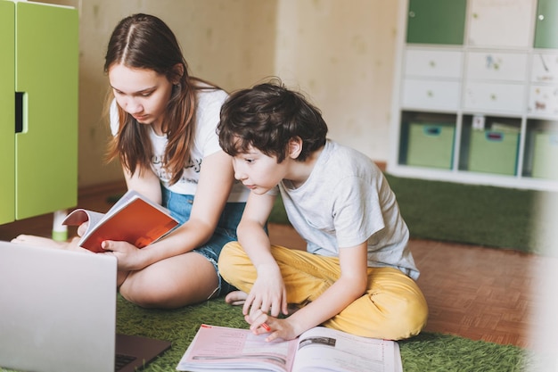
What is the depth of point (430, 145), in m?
4.11
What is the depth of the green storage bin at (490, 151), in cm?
395.9
